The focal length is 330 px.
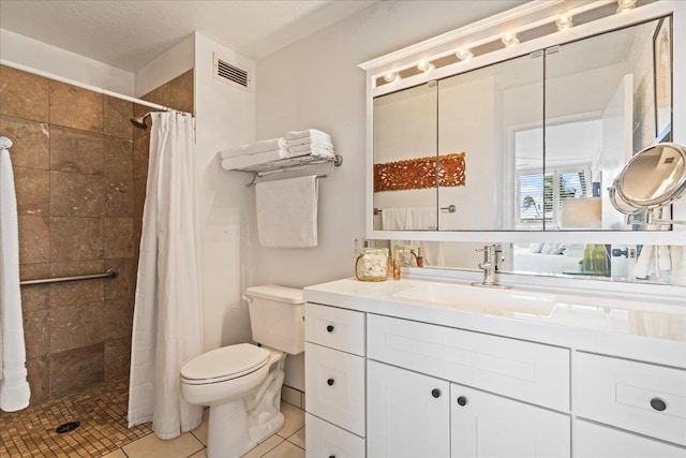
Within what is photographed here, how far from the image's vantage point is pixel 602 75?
4.15ft

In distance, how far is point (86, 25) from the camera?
2051 mm

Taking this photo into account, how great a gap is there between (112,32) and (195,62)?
58 cm

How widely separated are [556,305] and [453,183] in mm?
706

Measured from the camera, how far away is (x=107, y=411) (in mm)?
2102

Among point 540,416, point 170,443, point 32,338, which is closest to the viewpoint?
point 540,416

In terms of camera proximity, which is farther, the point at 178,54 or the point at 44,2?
the point at 178,54

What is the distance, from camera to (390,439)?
1253mm

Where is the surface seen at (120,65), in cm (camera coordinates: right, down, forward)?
(-175, -128, 259)

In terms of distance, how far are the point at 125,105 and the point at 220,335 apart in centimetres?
195

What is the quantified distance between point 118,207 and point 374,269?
2129mm

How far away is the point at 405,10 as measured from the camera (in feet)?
5.75

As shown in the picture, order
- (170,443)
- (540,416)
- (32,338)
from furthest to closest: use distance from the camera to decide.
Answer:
(32,338) > (170,443) > (540,416)

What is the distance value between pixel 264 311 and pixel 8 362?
114cm

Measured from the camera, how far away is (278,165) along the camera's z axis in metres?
2.12

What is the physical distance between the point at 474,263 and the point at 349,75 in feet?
4.22

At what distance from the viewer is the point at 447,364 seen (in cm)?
112

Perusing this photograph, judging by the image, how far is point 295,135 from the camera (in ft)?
6.19

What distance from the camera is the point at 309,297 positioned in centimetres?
149

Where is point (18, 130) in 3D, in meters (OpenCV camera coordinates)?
(-2.05, -0.62, 2.08)

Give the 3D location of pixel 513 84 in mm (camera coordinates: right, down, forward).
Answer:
(756, -640, 1457)

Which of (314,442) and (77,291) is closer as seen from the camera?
(314,442)

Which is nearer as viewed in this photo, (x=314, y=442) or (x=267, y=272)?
(x=314, y=442)
